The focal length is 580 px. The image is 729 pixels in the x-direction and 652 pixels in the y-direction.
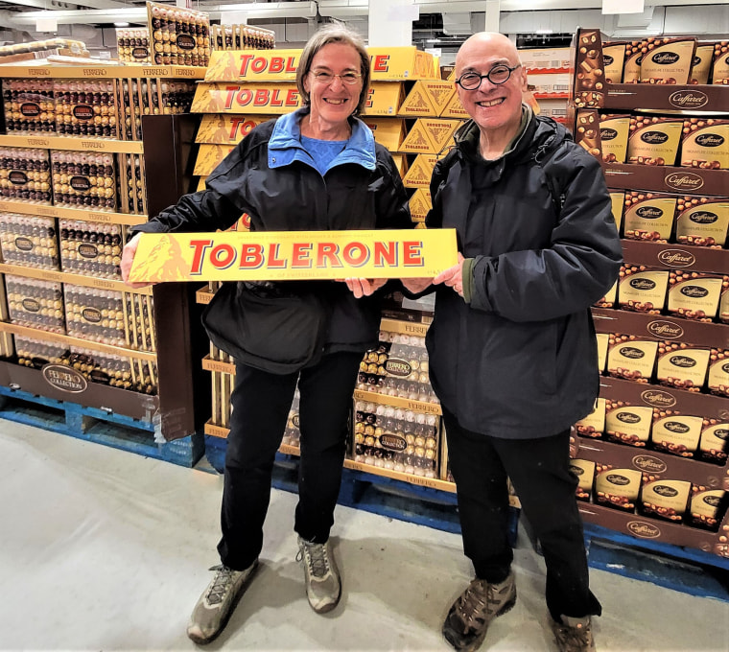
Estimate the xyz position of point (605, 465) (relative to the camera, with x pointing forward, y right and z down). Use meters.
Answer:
(2.52, 1.05, 0.61)

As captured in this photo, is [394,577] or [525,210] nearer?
[525,210]

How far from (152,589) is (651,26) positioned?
1293cm

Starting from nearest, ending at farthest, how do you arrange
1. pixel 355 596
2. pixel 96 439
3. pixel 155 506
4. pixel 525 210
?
pixel 525 210, pixel 355 596, pixel 155 506, pixel 96 439

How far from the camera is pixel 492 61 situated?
1.58 meters

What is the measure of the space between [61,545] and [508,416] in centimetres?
215

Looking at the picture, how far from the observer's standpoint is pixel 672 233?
2230 mm

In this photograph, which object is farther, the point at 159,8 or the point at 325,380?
the point at 159,8

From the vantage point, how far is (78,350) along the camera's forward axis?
11.3ft

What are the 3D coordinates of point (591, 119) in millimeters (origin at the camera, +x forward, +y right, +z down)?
(2170, 855, -779)

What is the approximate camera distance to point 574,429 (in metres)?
2.49

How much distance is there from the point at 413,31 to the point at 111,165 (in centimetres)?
1231

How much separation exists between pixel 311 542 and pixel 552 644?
39.6 inches

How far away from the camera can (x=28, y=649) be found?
2104 millimetres

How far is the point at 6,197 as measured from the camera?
3330mm

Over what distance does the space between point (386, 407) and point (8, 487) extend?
2.02m

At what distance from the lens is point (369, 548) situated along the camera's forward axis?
2.66m

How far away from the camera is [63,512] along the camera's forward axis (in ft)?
9.30

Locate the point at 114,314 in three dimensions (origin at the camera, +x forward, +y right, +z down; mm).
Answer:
(3246, -1409, -68)

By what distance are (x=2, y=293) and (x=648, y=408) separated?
142 inches

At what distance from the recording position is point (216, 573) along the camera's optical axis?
7.80ft

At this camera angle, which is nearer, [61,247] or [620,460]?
[620,460]

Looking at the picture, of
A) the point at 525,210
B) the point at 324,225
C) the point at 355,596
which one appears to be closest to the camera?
the point at 525,210
